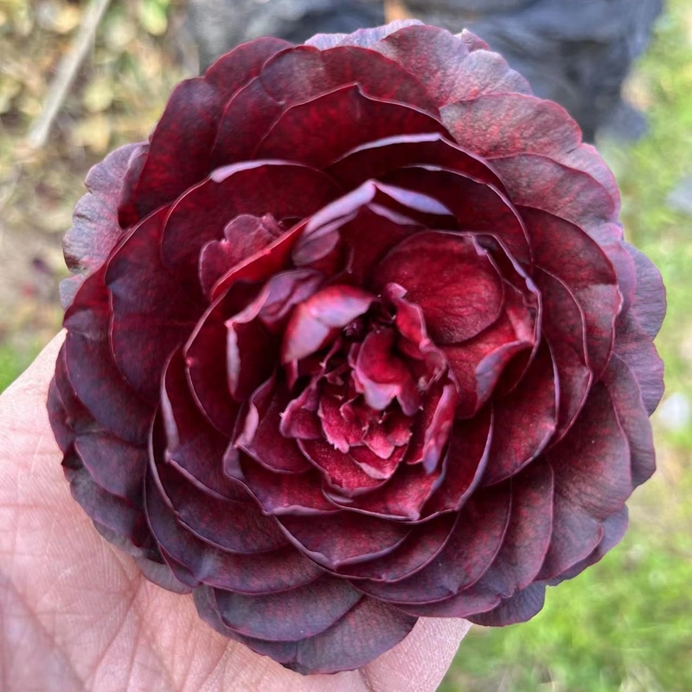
1. Across, is the layered petal rosette at (x=355, y=343) bigger than 13 centimeters? (Y/N)
N
2. the inner petal at (x=446, y=283) how wide
In centimetres, please.
1.9 centimeters
3. Where along the depth axis is the layered petal rosette at (x=355, y=343), counting from the camera (centimetres)?
17.7 centimeters
4. Camera-to-outer petal at (x=307, y=87) range (centimetres)?
17.3 centimeters
